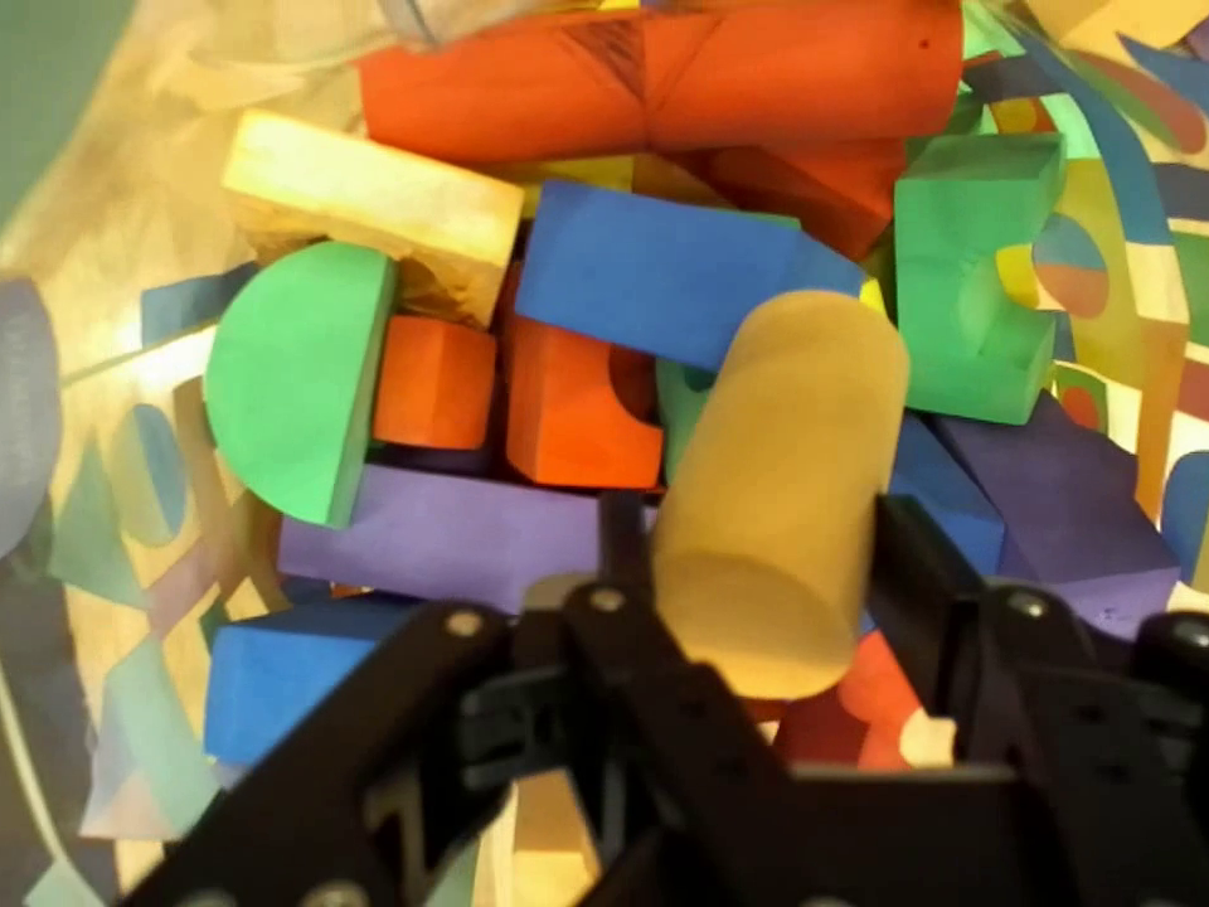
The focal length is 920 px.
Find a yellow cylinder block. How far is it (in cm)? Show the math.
Pixel: (791, 442)
Edges: (675, 472), (873, 513)
Size in the image = sqrt((873 - 675)**2 + (513 - 472)**2) = 202 px
Physical size ~ 3.6 cm
Distance = focal length * physical size / size in the image = 920 * 3.6 / 202 = 16.4 cm
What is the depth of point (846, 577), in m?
0.153
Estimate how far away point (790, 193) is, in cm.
27.6
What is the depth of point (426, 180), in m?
0.244
